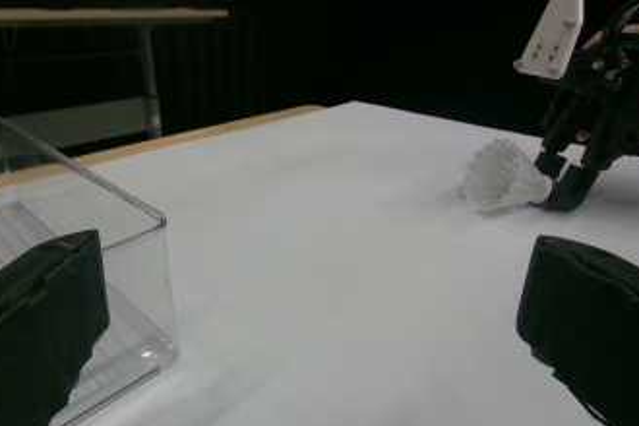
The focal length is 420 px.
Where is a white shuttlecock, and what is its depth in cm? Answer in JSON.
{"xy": [504, 182], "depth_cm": 36.5}
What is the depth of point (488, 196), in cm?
36.9
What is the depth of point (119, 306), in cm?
17.9
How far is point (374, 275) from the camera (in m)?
0.282
